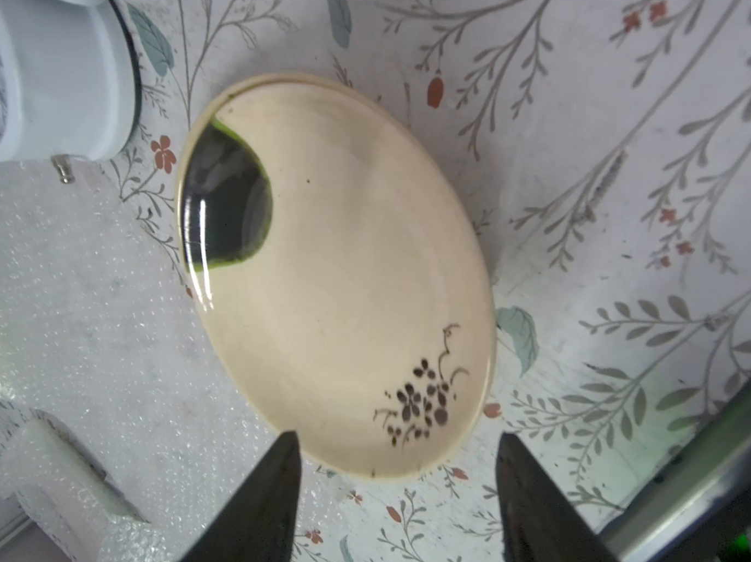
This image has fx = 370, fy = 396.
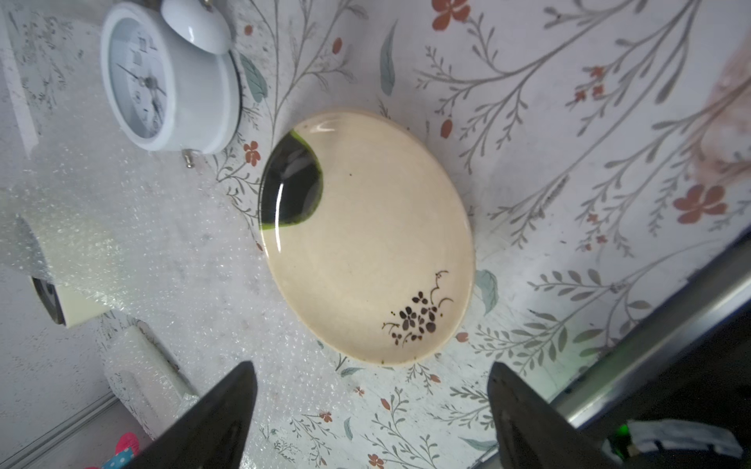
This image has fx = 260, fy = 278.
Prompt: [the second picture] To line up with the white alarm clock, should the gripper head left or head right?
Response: left

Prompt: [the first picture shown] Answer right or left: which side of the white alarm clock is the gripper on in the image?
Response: right

